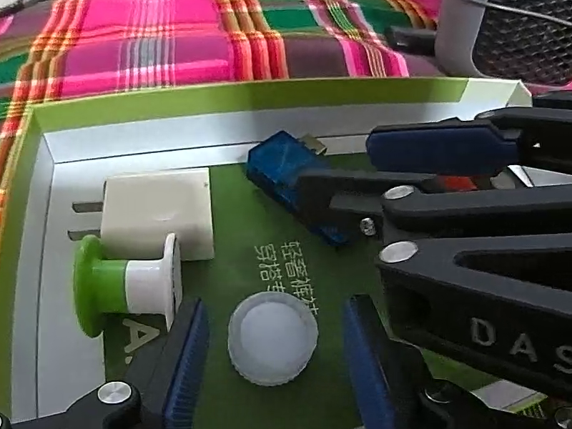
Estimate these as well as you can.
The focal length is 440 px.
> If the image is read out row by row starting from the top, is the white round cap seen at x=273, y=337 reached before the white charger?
no
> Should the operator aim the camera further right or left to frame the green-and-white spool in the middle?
left
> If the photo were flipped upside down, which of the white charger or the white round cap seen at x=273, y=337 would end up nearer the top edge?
the white round cap
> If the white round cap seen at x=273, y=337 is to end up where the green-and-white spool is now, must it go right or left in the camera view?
left
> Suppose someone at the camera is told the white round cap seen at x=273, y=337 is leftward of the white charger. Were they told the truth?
no
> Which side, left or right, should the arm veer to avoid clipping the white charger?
right
